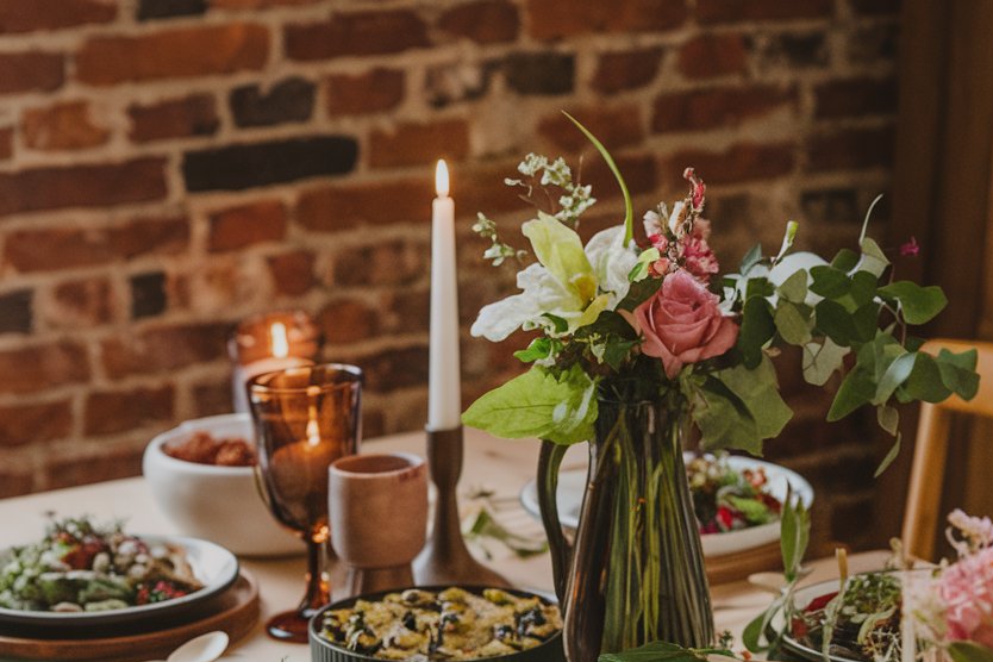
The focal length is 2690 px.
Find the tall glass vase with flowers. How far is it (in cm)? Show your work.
Location: (674, 383)
Endpoints: (548, 535), (865, 222)
Apparent span = √((865 − 548)² + (535 − 222)²) = 445 px
Real span ≈ 31.1 cm
Depth = focal length × real span / apparent span = 2690 × 31.1 / 445 = 188.0 cm
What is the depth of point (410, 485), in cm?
215.8
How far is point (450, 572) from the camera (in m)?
2.301
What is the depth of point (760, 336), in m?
1.866
